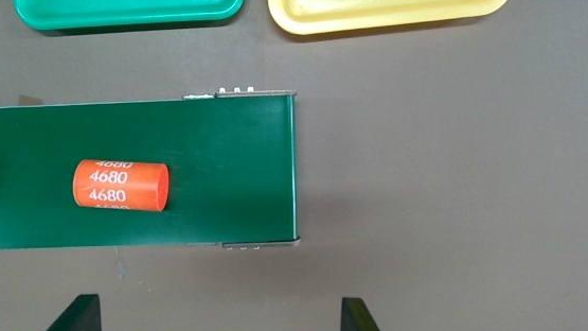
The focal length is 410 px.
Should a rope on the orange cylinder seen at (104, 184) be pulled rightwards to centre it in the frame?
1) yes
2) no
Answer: 1)
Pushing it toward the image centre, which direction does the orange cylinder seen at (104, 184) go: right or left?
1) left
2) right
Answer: 2)
